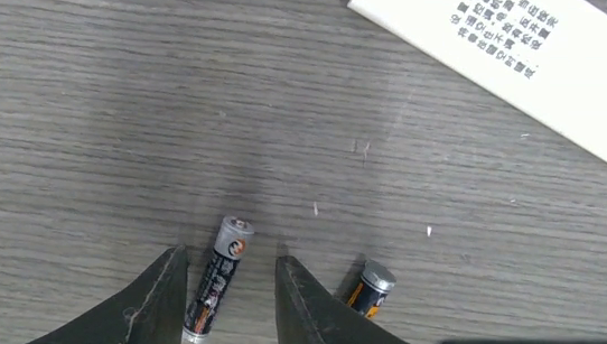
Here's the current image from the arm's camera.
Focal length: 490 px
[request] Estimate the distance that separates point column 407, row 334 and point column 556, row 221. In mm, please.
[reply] 56
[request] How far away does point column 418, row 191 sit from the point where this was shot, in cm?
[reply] 14.7
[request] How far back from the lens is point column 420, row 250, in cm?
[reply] 15.2
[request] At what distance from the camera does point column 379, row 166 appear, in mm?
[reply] 144
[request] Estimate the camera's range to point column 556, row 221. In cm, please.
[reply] 15.2
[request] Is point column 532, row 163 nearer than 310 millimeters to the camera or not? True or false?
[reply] true
